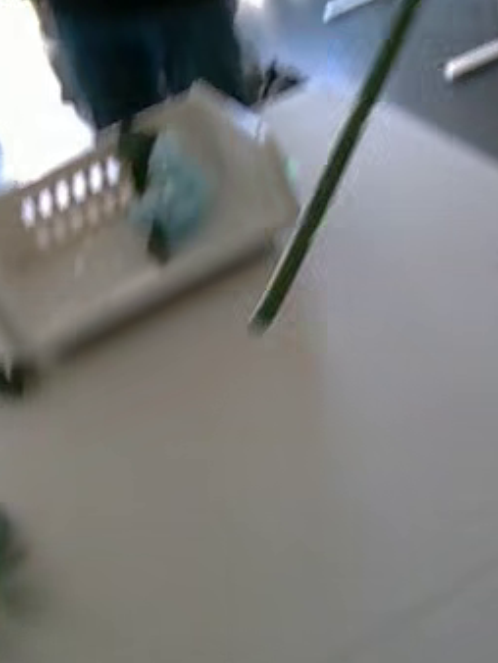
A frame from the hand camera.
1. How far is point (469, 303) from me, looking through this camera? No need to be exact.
Point (469, 303) sits 75 cm from the camera.
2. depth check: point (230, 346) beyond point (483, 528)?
Yes.
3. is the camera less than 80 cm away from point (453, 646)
Yes.
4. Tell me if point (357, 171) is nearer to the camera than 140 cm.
Yes.
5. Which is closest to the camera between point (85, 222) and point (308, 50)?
Comparing point (85, 222) and point (308, 50), the smaller distance from the camera belongs to point (85, 222).
